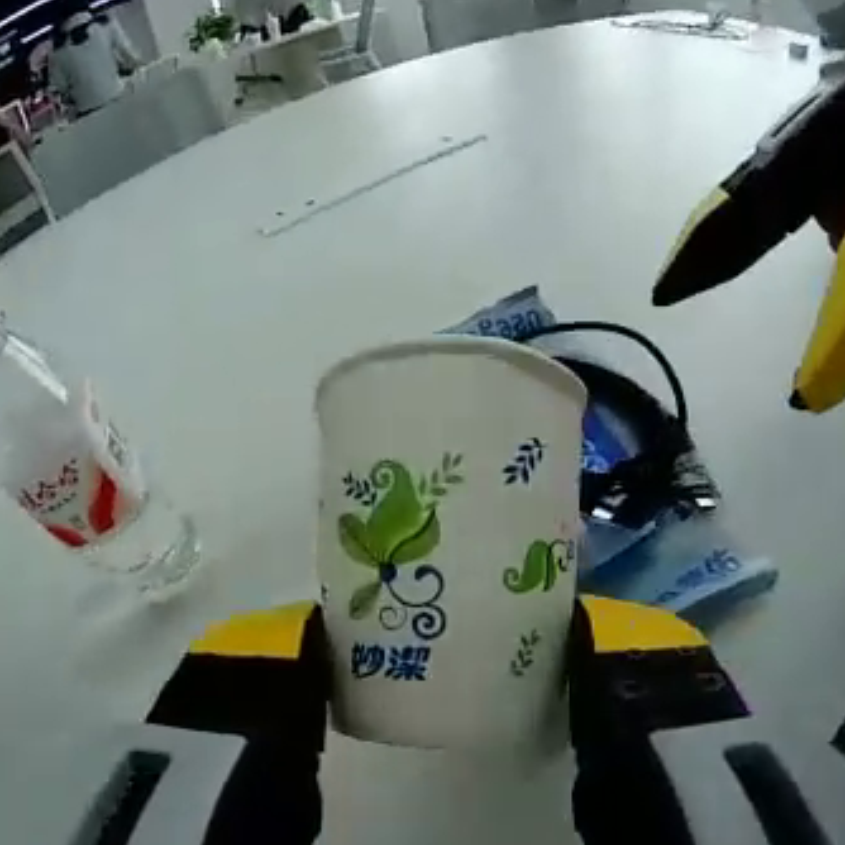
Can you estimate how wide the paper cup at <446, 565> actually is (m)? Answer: Maybe 0.053 m.
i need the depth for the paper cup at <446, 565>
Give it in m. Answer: Around 0.091 m.
